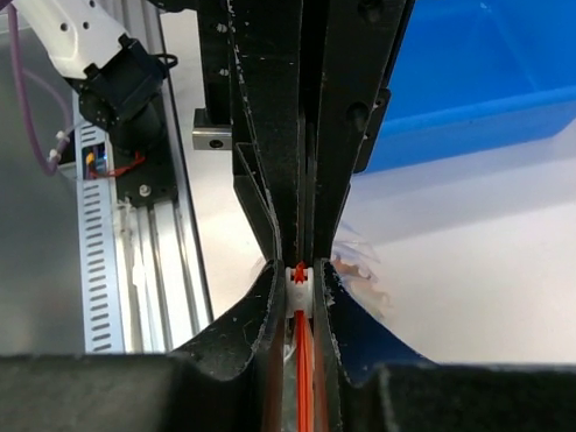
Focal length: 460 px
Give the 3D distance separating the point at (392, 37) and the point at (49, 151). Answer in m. 0.572 m
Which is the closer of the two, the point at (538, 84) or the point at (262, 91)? the point at (262, 91)
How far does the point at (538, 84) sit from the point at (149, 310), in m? 0.559 m
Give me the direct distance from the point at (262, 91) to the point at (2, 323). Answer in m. 0.490 m
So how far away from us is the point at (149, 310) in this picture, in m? 0.492 m
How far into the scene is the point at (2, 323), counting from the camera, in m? 0.500 m
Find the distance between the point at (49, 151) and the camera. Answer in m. 0.595 m
